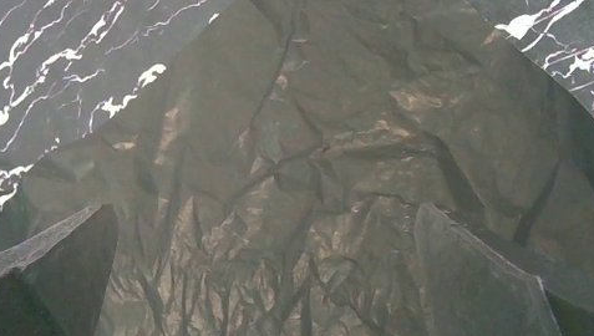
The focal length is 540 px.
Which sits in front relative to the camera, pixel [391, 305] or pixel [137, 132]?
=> pixel [391, 305]
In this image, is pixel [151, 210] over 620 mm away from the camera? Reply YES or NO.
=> NO
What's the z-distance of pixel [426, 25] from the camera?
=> 393 mm
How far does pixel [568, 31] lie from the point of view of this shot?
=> 360 mm
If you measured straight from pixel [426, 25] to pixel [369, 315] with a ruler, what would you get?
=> 208 mm
